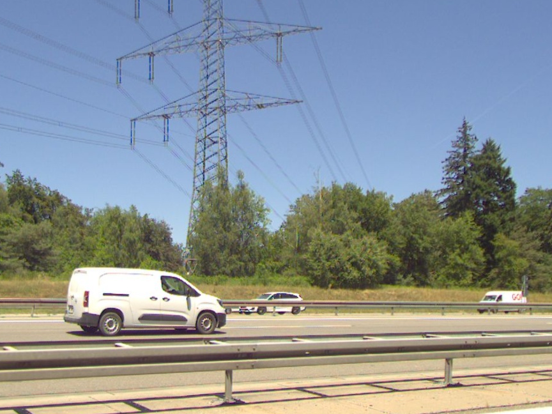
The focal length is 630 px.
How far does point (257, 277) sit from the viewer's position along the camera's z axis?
75848mm

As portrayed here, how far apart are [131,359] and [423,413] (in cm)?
339

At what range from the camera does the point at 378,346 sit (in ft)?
29.0

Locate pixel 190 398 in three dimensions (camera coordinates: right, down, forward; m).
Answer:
(-1.07, 2.30, 7.62)

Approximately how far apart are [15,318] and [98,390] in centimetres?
837

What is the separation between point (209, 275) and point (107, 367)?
6575 centimetres

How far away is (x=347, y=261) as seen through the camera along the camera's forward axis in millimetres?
79629

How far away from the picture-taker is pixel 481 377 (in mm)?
10362

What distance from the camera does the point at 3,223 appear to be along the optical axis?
70.1 metres

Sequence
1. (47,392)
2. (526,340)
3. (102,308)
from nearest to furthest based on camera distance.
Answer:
(47,392) < (526,340) < (102,308)

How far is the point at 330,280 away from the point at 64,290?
6452cm

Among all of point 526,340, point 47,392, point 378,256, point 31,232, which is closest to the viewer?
point 47,392

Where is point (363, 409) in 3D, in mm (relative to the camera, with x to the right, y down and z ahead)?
(997, 2262, 7341)

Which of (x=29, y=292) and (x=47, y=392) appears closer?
(x=47, y=392)

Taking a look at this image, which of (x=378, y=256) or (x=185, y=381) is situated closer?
(x=185, y=381)

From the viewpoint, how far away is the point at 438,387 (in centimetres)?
914

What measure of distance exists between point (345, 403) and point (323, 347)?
0.89 metres

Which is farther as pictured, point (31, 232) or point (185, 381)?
point (31, 232)

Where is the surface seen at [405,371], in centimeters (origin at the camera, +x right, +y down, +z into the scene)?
(213, 265, 1074)

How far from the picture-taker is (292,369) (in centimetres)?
1042

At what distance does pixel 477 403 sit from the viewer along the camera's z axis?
8171 millimetres

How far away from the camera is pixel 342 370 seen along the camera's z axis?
1064 centimetres

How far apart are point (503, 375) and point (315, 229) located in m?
68.5
